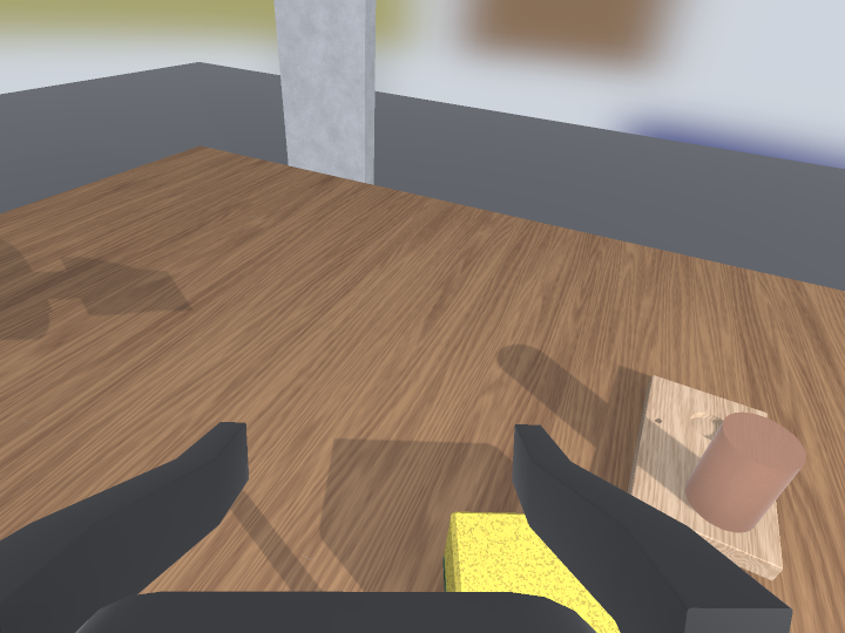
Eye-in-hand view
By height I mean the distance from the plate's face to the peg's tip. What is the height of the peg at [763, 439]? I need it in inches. 1.9
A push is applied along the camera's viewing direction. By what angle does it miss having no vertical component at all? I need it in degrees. 35
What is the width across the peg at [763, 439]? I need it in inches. 1.4
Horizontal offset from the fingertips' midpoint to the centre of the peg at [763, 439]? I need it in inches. 7.4
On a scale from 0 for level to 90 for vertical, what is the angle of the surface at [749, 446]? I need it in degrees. 0
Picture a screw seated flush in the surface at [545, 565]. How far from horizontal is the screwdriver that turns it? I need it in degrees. 90
